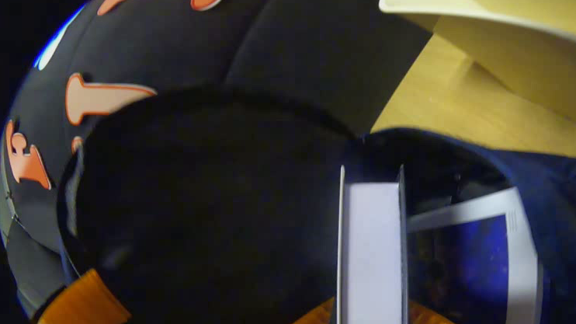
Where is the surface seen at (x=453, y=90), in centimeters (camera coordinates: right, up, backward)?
(22.6, 13.0, -29.1)

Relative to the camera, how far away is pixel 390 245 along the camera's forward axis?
110 mm

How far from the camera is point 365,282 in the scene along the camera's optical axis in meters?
0.10

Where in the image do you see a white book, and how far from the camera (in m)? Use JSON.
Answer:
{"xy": [371, 280], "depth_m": 0.102}

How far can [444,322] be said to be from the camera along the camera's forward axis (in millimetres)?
78

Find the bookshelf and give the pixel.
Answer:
[558, 49]

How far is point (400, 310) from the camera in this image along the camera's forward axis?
87mm

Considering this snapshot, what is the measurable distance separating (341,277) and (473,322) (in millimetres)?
109

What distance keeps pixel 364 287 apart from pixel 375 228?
0.117 feet

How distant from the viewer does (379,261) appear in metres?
0.11

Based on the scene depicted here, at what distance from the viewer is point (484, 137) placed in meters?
0.22

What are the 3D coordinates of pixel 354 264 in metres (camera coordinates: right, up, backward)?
(0.031, -0.057, -0.110)

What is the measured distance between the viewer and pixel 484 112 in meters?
0.23

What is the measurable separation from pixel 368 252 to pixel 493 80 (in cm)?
29.6

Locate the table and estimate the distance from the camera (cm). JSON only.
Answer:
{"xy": [474, 110], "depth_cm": 24.4}

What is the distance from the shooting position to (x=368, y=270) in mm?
106
